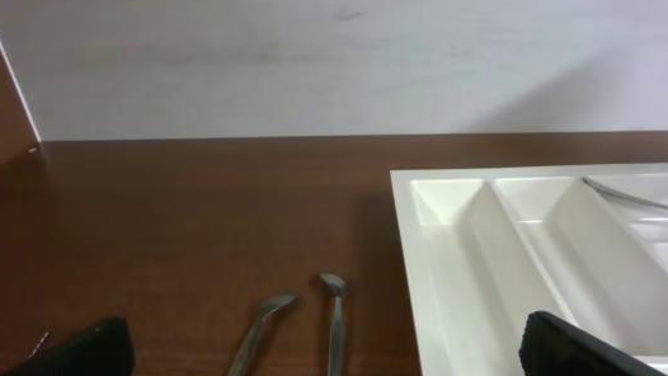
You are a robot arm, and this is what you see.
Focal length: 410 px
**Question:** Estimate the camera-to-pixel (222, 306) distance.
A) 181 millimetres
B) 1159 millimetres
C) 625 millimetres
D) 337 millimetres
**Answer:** D) 337 millimetres

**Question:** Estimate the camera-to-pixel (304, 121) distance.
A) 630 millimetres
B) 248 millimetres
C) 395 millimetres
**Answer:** A) 630 millimetres

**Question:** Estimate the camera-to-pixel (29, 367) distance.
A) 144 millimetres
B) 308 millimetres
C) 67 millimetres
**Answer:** C) 67 millimetres

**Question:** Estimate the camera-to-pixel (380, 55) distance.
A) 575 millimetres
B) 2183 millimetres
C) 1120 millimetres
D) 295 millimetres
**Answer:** A) 575 millimetres

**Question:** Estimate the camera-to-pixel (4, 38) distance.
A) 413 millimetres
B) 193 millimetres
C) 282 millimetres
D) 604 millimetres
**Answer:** D) 604 millimetres

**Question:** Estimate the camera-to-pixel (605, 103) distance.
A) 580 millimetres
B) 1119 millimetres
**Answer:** A) 580 millimetres

